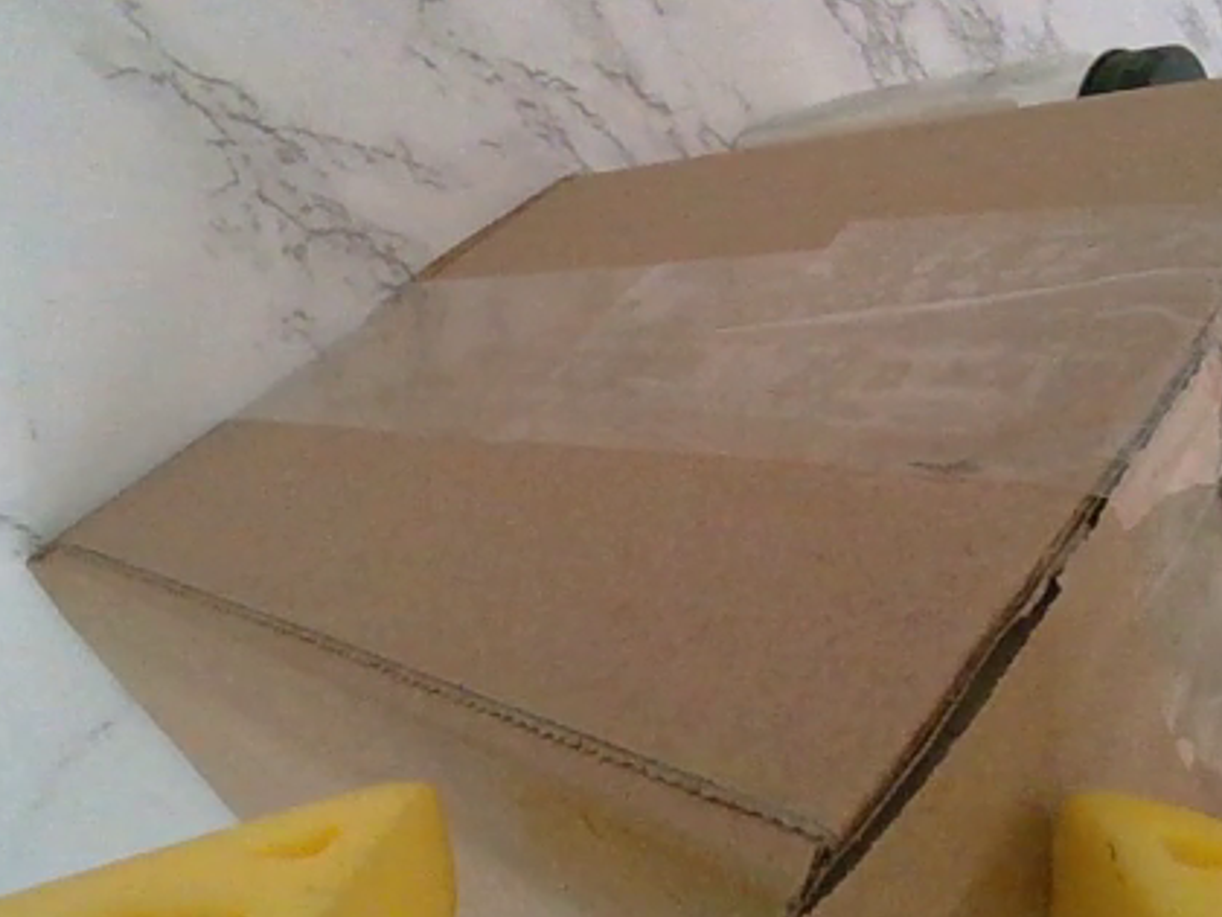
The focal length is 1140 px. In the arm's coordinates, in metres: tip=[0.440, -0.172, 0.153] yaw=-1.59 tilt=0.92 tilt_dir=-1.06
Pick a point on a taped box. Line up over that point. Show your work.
Taped box: at (755, 525)
Where the gripper would land: (746, 848)
Error right in the picture ≈ 0.009 m
Error up in the picture ≈ 0.025 m
Picture right, in the arm's axes = (cos(yaw), sin(yaw)) = (cos(-1.59), sin(-1.59)) = (-0.019, -1.000)
Picture up, in the arm's axes = (-sin(yaw), cos(yaw)) = (1.000, -0.019)
Move = error right × picture right + error up × picture up = 0.009 × (-0.019, -1.000) + 0.025 × (1.000, -0.019) = (0.025, -0.009) m
Goal = tip + move = (0.440, -0.172) + (0.025, -0.009) = (0.465, -0.181) m
Distance to move = √(0.025² + (-0.009)²) = 0.027 m
Lined up before the move (within 0.02 m)? 0.027 ≥ 0.02, so no
